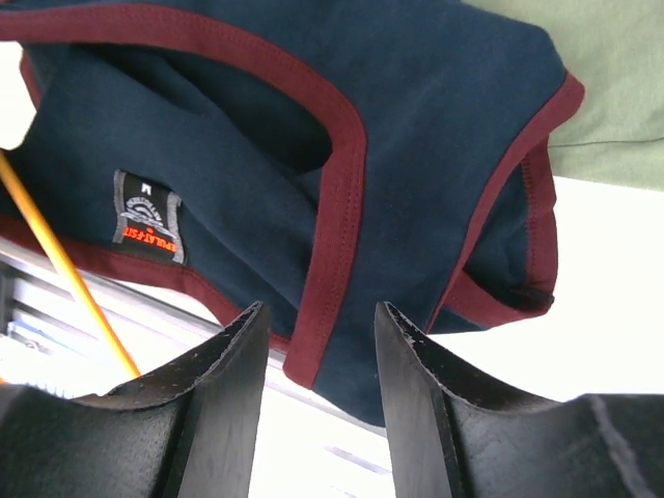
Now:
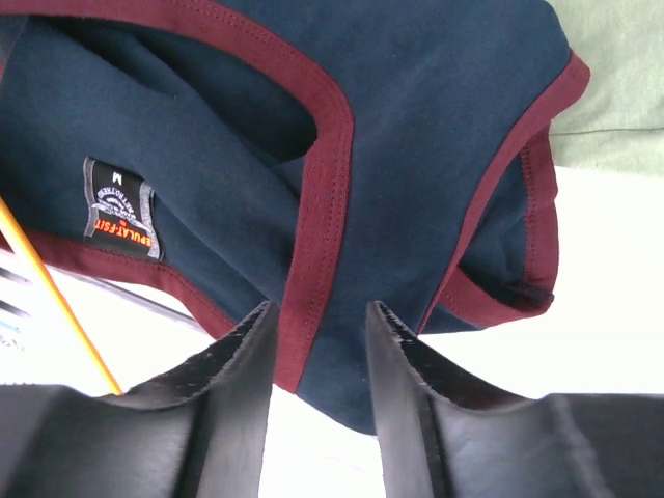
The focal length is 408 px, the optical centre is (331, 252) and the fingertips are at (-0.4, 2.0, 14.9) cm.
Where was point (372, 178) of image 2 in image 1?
[384, 189]
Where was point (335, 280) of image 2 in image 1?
[350, 283]
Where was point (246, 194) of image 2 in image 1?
[268, 203]
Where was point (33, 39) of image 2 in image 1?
[74, 64]
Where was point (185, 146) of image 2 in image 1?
[212, 160]
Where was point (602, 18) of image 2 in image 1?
[596, 38]
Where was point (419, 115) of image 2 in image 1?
[427, 131]
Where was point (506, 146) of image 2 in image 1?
[507, 159]
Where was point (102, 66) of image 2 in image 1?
[136, 88]
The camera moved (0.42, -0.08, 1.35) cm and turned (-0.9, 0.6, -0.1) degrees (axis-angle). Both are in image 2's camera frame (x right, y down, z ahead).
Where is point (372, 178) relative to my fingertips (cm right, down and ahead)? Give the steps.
Match in image 1: (384, 189)
Lens distortion: small
Corrected for the turn = (384, 189) rotated by (0.9, -0.6, 0.1) degrees = (380, 183)
Parallax in x = 380 - 372 = 8 px, too small to triangulate
Estimated depth: about 14.5 cm
Right of the camera = (x - centre x) * depth / focal length = (372 - 331) * 14.5 / 408 = 1.5 cm
Down from the camera = (y - centre y) * depth / focal length = (178 - 252) * 14.5 / 408 = -2.6 cm
From the fingertips = (right, down, depth) - fingertips = (1.5, -2.6, 14.5) - (-0.4, 2.0, 14.9) = (1.9, -4.6, -0.4) cm
Between the fingers? no
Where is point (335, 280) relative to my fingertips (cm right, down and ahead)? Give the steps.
Match in image 1: (350, 283)
Lens distortion: small, but the parallax is too slight for a reliable depth
Estimated depth: about 15.6 cm
Right of the camera = (x - centre x) * depth / focal length = (335 - 331) * 15.6 / 408 = 0.2 cm
Down from the camera = (y - centre y) * depth / focal length = (280 - 252) * 15.6 / 408 = 1.1 cm
From the fingertips = (right, down, depth) - fingertips = (0.2, 1.1, 15.6) - (-0.4, 2.0, 14.9) = (0.6, -0.9, 0.7) cm
Between the fingers? maybe
